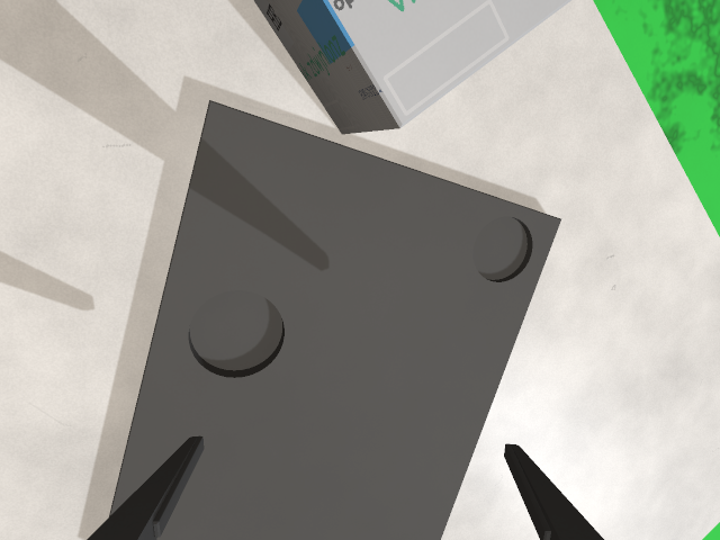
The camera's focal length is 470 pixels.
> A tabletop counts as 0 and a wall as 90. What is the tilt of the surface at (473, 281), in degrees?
0
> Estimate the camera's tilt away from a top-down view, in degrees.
21
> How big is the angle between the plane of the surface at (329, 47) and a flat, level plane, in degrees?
90
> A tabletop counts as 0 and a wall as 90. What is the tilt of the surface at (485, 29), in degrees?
0
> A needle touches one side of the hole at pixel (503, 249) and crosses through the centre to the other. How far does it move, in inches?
1.1
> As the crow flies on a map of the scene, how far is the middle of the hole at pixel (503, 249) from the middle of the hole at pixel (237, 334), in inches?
4.6
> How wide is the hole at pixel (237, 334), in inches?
1.4
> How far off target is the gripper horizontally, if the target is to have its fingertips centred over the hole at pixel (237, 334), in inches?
1.6
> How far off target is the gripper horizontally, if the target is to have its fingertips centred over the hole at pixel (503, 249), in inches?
3.7
